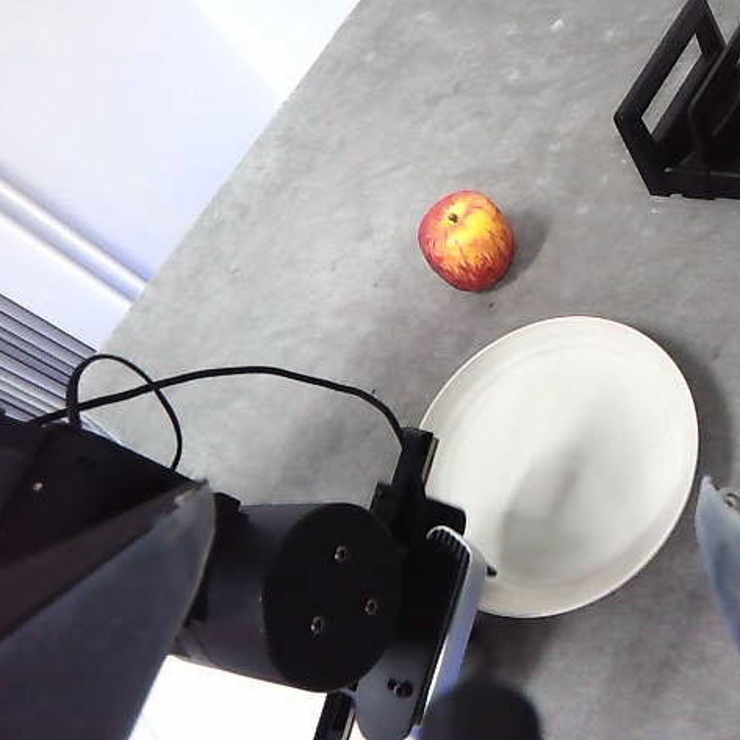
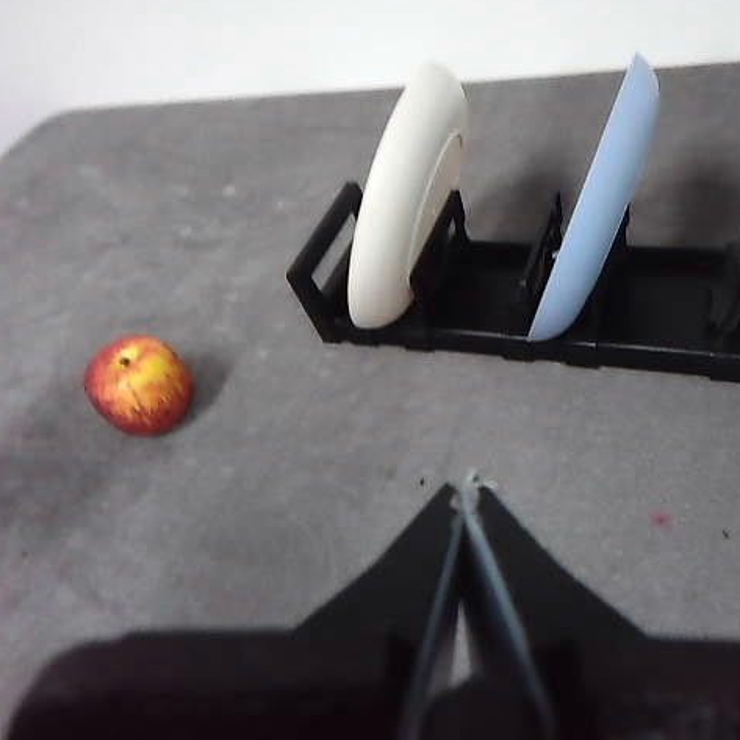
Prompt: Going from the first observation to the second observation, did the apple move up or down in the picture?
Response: down

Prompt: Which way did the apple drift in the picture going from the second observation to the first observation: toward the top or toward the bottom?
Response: toward the top

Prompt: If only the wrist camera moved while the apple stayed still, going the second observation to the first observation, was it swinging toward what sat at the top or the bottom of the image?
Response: the bottom

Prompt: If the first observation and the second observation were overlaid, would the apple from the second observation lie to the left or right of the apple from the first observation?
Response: left

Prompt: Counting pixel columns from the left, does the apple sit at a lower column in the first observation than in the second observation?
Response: no

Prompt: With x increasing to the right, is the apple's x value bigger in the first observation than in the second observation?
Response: yes

